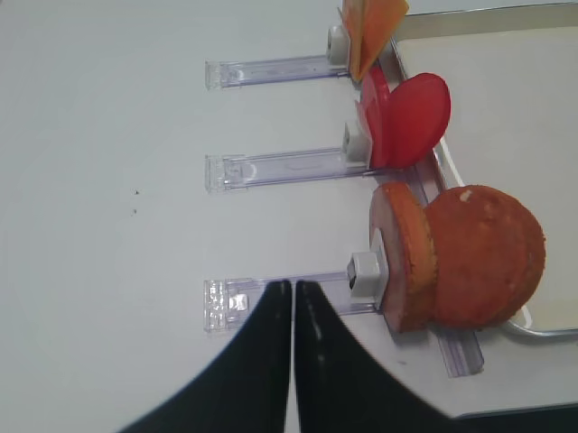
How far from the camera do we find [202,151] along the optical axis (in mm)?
425

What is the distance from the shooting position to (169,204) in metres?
0.390

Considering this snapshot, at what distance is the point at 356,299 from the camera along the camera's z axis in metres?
0.323

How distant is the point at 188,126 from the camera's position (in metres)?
0.444

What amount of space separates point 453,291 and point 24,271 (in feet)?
1.069

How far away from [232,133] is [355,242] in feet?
0.544

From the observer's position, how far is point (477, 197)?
29.1cm

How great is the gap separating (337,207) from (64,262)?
0.229m

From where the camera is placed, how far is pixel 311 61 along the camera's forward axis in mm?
494

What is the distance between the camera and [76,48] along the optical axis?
530mm

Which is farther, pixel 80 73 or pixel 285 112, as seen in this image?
pixel 80 73

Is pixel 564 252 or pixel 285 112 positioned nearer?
pixel 564 252

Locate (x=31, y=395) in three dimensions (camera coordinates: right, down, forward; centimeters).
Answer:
(-17.6, 13.5, 30.2)

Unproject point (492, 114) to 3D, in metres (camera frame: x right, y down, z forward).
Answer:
(0.199, -0.081, 0.438)

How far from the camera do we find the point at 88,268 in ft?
1.171

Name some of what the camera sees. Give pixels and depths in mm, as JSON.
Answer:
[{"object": "bun halves", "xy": [469, 256], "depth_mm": 284}]

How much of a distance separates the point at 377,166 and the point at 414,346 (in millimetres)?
147
